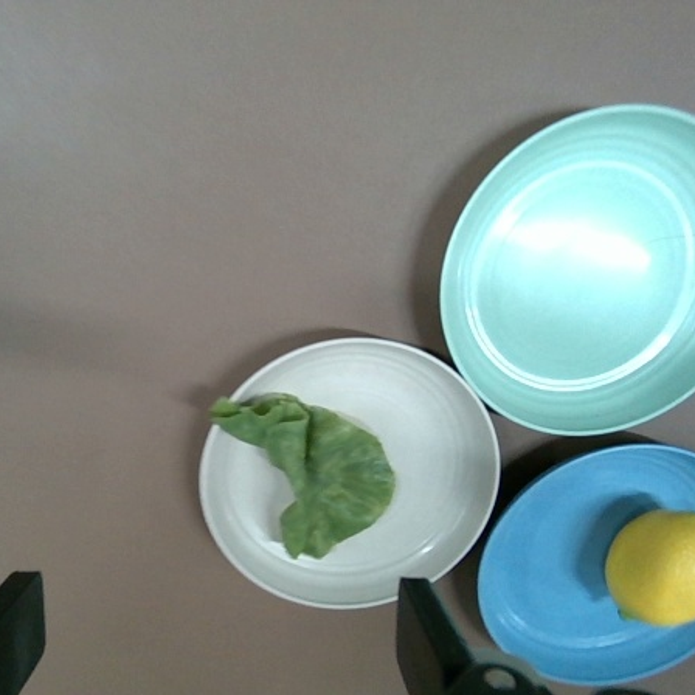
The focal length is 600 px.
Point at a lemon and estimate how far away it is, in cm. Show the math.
Position in the image: (669, 562)
Edge pixels: (668, 509), (668, 624)
Size in the image = 624 - 509 = 115 px
Physical size ≈ 7.4 cm
Depth = focal length * physical size / size in the image = 600 * 7.4 / 115 = 38.6 cm
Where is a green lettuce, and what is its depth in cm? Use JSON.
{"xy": [335, 466], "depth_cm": 40.8}
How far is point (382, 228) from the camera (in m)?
0.38
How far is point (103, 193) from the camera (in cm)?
36.8
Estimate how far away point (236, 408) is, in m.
0.38
